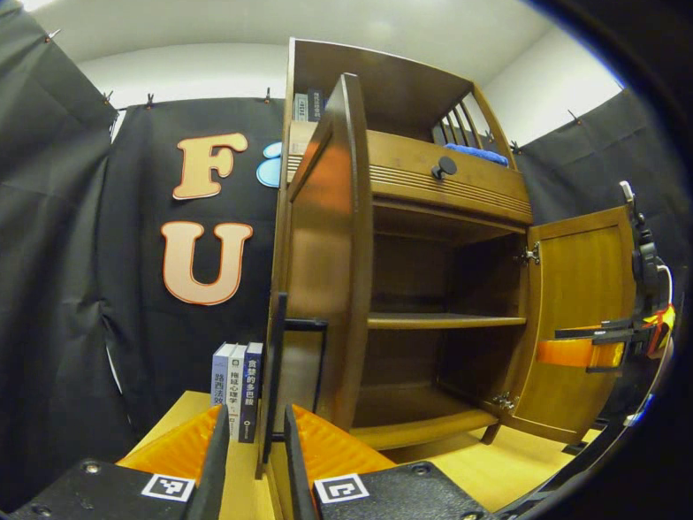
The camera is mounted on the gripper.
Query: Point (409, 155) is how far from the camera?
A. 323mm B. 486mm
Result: B
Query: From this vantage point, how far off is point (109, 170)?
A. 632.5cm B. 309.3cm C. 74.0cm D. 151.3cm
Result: C
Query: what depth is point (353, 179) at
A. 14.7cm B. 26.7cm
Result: A
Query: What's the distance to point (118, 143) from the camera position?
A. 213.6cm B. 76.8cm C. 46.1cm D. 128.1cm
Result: B
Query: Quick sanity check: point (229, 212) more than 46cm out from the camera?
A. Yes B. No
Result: A
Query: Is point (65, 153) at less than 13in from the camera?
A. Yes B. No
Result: B
